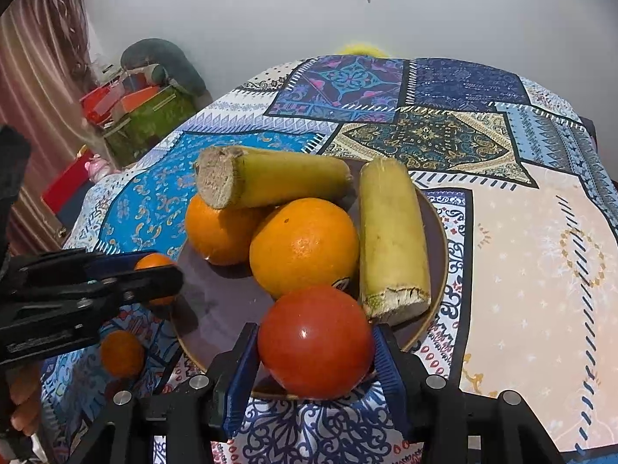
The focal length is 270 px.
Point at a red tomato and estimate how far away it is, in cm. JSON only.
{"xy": [314, 338], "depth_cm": 9.8}
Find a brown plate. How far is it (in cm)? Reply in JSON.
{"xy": [220, 299], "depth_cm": 18.1}
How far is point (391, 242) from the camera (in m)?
0.13
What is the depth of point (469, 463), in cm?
9.5
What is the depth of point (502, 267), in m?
0.15
